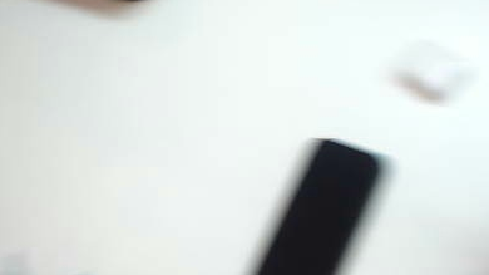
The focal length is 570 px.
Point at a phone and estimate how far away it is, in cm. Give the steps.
Location: (322, 216)
Opposite edges: (284, 216), (346, 243)
Size in the image = √((346 - 284)² + (243 - 216)²) = 68 px
Physical size ≈ 6.5 cm
Depth = focal length × physical size / size in the image = 570 × 6.5 / 68 = 54.5 cm
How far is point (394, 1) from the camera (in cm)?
58.7
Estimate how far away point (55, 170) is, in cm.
75.3
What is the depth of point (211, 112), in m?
0.654
